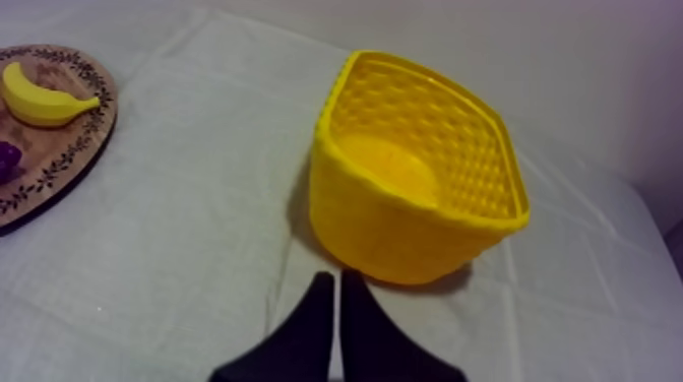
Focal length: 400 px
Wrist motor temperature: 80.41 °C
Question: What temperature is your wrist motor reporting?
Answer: 80.41 °C

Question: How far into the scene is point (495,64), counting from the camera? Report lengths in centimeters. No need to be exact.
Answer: 61

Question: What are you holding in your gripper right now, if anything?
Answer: Nothing, it looks empty.

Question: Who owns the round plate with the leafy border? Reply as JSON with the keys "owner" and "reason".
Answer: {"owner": null, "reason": "I can't tell who owns the plate from a photo."}

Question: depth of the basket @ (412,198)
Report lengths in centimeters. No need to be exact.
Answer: 24

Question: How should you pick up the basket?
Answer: Pinch its rim gently.

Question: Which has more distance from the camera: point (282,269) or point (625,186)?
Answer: point (625,186)

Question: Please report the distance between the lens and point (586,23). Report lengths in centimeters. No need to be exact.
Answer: 54

